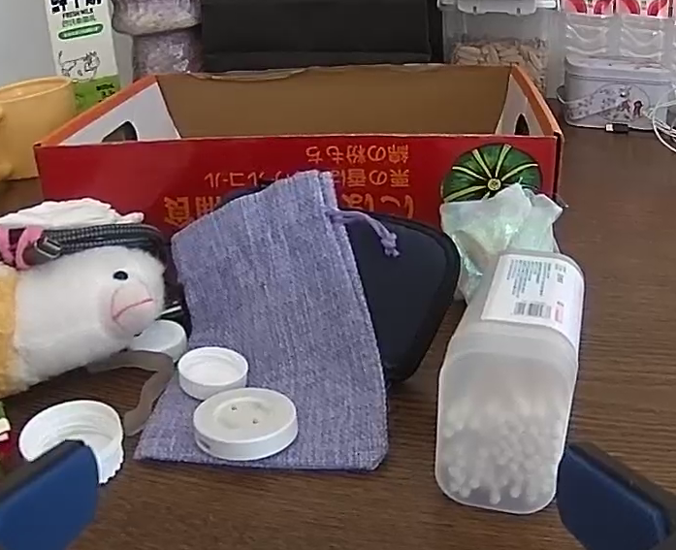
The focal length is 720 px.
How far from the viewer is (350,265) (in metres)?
0.313

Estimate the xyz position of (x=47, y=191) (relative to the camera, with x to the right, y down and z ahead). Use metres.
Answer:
(-0.193, -0.056, 0.451)

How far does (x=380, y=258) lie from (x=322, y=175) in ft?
0.177

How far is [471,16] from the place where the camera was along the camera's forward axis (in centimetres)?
68.2

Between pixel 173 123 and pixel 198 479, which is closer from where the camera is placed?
pixel 198 479

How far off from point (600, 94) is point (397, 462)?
0.523 metres

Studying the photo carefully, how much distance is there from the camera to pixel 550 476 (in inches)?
8.95

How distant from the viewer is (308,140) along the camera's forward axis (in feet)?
1.354

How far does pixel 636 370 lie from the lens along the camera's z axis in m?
0.314

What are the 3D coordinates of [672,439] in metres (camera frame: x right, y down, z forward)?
(0.137, 0.067, 0.268)

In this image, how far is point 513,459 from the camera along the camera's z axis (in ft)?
0.752

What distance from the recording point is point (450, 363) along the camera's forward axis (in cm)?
22.5

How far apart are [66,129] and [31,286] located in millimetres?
209

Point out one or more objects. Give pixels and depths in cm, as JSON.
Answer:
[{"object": "pouch", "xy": [276, 326], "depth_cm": 32.0}, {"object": "swab jar", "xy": [509, 384], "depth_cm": 22.1}]

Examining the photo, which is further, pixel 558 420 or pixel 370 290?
pixel 370 290

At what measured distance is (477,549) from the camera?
0.745ft

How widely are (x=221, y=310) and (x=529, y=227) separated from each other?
0.152 m
